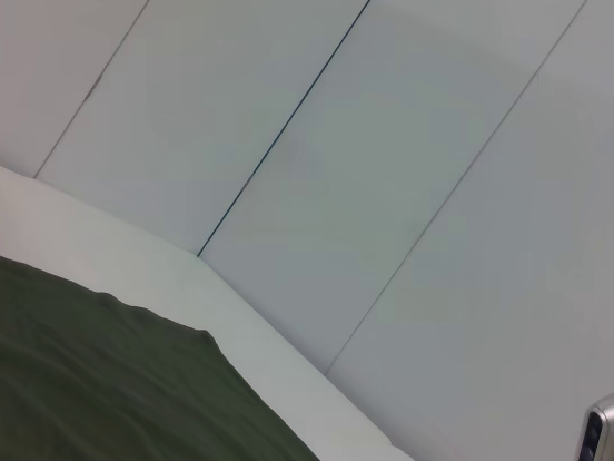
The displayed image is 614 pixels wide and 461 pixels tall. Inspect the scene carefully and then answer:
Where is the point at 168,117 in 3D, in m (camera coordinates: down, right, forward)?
(-0.195, -0.238, 1.162)

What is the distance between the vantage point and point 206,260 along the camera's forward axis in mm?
1327

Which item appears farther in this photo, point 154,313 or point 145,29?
point 145,29

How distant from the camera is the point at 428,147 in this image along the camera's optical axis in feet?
3.741

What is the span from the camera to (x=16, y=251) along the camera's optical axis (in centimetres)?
69.7

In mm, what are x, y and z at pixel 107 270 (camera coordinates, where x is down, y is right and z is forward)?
(50, -251, 843)

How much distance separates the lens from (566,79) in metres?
1.050

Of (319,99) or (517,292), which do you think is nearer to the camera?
(517,292)

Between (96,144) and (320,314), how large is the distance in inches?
18.56

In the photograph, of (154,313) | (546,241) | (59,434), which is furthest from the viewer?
(546,241)

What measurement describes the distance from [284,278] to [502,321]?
1.303 feet

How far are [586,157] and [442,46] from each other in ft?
1.044

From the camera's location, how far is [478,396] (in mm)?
988

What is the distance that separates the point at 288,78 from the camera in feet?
4.166

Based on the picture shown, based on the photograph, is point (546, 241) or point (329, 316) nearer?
point (546, 241)

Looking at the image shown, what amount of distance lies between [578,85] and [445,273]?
0.341 metres

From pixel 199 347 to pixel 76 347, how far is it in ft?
0.760

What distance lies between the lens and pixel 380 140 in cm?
119.1

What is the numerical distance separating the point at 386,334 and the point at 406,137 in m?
0.337

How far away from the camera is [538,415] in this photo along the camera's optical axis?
0.939 metres

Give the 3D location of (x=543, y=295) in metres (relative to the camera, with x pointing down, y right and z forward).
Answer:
(0.093, 0.335, 0.983)

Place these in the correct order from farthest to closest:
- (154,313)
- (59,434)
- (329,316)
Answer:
(329,316) → (154,313) → (59,434)

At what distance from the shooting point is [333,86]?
1.269 meters
